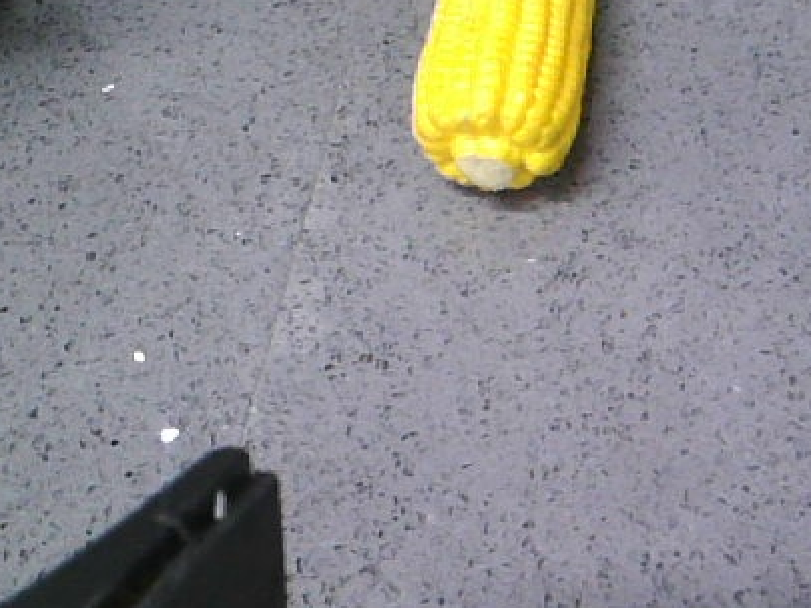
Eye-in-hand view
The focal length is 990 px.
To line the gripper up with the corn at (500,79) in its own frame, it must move 15 mm up.
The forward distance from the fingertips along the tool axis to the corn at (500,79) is 185 mm.
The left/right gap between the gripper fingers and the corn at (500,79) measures 20 mm left.
